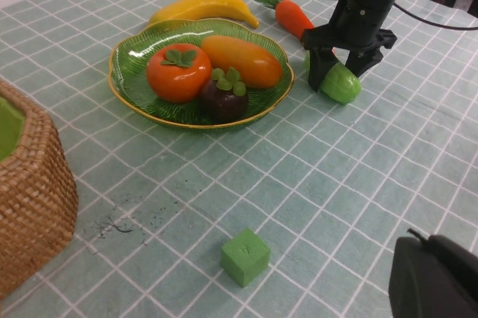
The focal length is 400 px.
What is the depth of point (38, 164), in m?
0.320
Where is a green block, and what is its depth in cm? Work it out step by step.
Pixel: (245, 256)
Endpoints: (226, 273), (262, 240)
Apparent size = √((262 - 226)² + (273 - 240)²) = 49 px
Actual size ≈ 4.9 cm
Distance = focal length × actual size / apparent size = 400 × 4.9 / 49 = 40.0 cm
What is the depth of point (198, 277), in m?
0.398
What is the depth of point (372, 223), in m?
0.471
